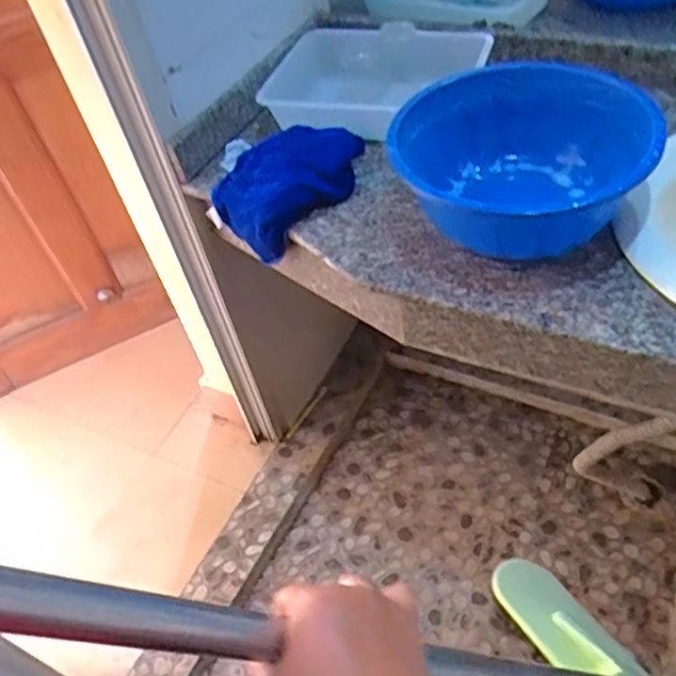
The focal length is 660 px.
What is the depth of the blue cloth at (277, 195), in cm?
96.2
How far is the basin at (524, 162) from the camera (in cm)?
84.2
